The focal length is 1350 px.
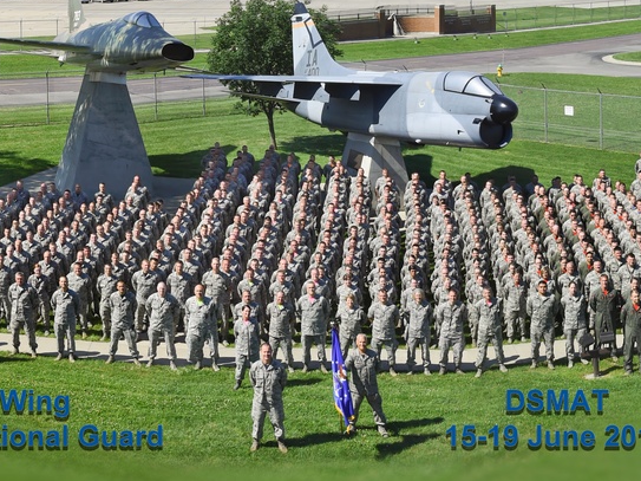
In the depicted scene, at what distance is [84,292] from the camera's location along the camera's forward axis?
2291cm

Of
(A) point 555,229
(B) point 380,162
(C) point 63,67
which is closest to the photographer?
(A) point 555,229

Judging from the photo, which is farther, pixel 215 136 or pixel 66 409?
pixel 215 136

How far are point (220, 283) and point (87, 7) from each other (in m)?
53.4

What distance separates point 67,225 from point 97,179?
20.1ft

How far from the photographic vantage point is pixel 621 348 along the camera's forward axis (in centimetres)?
2232

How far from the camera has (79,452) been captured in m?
17.4

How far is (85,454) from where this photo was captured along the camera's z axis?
56.9 ft

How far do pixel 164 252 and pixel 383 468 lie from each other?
27.1ft

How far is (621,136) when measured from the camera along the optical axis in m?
41.2

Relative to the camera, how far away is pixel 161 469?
16887mm

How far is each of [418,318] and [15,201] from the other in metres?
11.0

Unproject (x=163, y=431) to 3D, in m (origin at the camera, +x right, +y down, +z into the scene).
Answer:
(-2.11, 2.57, 18.04)

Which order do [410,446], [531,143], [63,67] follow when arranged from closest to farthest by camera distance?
1. [410,446]
2. [531,143]
3. [63,67]

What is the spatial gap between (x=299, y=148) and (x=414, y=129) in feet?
31.8

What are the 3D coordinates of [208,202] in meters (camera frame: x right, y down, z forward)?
(-2.33, -0.79, 27.93)

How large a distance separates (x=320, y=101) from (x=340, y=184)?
19.4 feet

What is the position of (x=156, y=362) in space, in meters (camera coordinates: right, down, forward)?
(-2.63, 1.95, 21.49)

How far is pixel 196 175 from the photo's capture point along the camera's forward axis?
1507 inches

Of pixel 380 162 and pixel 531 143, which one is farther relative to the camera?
pixel 531 143

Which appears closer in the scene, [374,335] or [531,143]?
[374,335]

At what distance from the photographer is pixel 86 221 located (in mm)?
26467

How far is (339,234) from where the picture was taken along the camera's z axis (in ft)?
87.8
